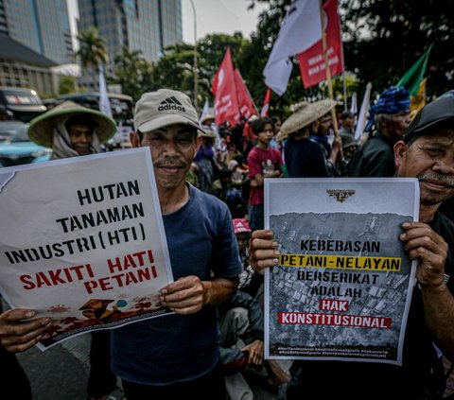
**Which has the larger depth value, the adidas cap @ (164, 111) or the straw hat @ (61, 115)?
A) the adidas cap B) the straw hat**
B

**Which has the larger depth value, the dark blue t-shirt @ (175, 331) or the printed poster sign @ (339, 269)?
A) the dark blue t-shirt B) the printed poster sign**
A

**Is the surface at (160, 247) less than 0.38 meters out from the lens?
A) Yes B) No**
B

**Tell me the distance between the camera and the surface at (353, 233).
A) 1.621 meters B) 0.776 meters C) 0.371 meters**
B

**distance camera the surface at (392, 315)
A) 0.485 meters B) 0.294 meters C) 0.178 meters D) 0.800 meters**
D

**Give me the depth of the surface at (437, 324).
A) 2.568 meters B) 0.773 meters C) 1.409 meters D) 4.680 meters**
B

